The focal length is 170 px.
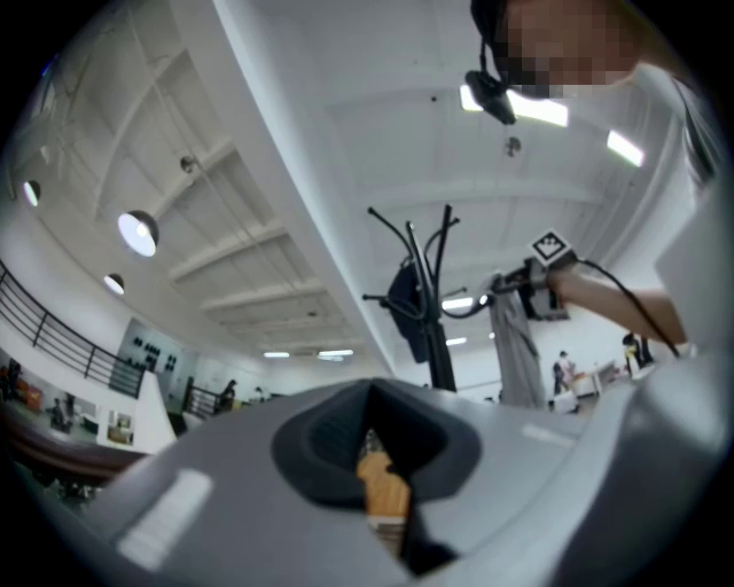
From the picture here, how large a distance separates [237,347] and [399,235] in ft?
23.97

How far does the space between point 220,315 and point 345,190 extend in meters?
5.64

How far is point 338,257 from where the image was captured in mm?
1406

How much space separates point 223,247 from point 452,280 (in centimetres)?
504.2

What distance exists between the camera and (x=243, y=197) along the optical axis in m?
2.25

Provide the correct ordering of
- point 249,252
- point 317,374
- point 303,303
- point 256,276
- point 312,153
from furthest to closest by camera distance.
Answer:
1. point 317,374
2. point 303,303
3. point 256,276
4. point 249,252
5. point 312,153

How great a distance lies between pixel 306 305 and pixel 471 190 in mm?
4214

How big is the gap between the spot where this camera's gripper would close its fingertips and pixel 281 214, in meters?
1.11

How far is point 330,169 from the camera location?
1661mm

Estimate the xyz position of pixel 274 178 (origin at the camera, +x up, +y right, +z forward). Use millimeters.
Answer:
(610, -492, 747)

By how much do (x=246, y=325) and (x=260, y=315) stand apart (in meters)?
0.93

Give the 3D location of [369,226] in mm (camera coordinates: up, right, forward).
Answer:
(1135, 30, 2793)

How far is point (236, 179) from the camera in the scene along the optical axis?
1975 mm

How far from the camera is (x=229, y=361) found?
491.0 cm

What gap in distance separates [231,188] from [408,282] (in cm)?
324.7

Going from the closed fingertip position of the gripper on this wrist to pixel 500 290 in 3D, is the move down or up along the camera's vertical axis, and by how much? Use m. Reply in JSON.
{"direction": "up", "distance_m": 0.060}

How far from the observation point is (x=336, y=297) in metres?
1.68

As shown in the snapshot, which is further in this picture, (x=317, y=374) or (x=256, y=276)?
(x=317, y=374)

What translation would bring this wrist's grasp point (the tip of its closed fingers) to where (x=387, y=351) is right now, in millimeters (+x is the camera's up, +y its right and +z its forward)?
(-1289, 432, 3766)

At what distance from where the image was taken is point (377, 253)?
10.746ft

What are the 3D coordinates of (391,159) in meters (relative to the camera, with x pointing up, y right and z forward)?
(1.767, 0.310, 1.933)

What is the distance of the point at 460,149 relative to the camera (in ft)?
5.67

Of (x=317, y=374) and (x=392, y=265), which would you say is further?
(x=317, y=374)

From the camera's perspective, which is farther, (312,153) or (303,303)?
(303,303)

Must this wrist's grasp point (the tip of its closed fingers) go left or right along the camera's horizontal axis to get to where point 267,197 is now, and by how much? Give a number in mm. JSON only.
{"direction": "left", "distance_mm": 576}

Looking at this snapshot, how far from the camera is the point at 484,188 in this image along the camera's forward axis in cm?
211.3

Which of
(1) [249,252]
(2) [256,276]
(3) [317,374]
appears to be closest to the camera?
(1) [249,252]
